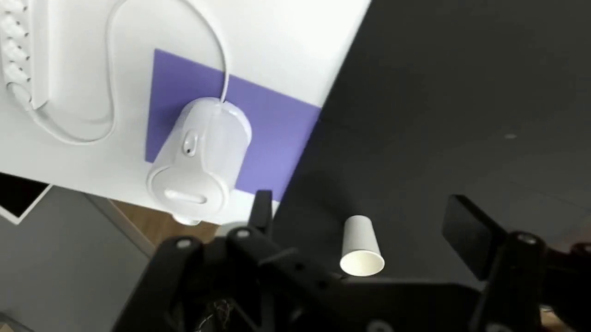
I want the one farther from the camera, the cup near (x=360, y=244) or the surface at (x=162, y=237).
The surface at (x=162, y=237)
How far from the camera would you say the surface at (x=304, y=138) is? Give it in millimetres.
639 millimetres
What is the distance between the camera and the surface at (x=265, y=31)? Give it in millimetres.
517 millimetres
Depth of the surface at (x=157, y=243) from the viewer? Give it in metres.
2.222 metres
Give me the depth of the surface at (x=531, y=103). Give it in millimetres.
561 millimetres
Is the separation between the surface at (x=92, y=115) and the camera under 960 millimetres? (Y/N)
Y
